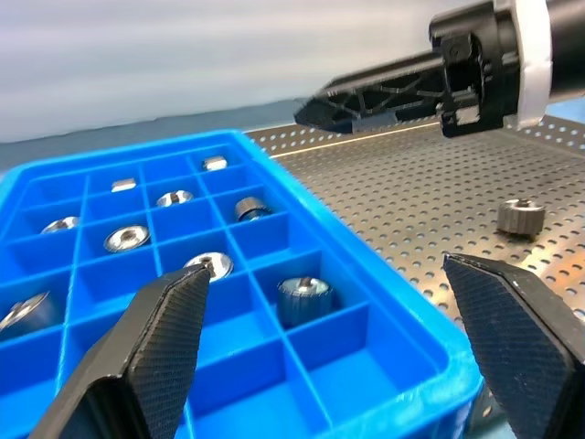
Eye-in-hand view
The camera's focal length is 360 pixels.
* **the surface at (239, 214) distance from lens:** 12.4 inches
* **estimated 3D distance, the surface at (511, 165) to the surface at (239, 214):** 14.4 inches
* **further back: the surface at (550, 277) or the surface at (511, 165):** the surface at (511, 165)
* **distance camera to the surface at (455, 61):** 6.0 inches
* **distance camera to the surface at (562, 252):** 12.1 inches
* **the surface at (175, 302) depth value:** 3.1 inches
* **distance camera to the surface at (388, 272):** 7.8 inches
